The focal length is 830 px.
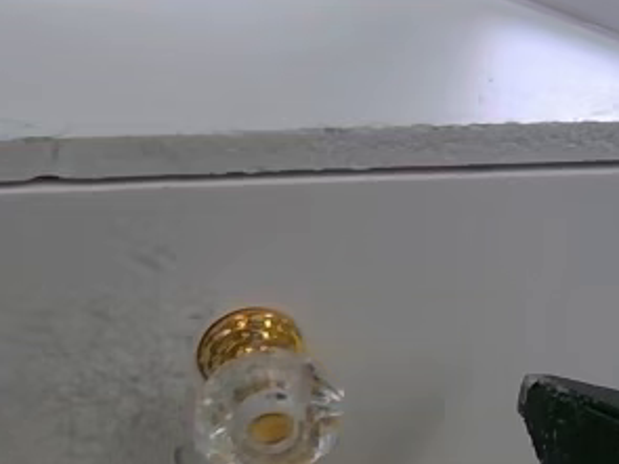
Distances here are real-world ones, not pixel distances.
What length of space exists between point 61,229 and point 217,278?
2.0 cm

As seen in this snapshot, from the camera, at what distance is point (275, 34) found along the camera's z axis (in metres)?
0.138

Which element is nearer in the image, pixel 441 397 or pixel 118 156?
pixel 118 156

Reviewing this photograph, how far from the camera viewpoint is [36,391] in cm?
10.2

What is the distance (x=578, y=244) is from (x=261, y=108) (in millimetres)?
46

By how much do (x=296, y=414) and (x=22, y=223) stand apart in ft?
0.127

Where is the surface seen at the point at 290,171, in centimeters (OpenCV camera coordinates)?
(-0.3, -0.7, 10.0)

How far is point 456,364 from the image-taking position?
0.117m

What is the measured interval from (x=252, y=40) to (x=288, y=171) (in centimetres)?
4.0

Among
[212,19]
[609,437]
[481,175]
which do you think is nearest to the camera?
[609,437]

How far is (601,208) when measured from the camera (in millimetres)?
114

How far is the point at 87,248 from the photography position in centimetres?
9.6

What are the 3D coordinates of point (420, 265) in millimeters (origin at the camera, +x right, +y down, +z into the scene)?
(14, 4, 110)

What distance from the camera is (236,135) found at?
96 millimetres

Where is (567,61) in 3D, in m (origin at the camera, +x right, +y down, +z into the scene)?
(0.038, -0.025, 0.135)

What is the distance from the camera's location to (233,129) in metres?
0.097

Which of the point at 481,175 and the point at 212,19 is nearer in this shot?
the point at 481,175

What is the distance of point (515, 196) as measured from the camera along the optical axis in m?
0.110

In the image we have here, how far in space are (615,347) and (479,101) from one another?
1.64 inches

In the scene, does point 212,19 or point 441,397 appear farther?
point 212,19

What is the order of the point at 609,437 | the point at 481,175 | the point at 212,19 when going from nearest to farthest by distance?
the point at 609,437
the point at 481,175
the point at 212,19

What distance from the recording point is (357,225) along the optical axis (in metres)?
0.105

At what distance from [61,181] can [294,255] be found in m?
0.030
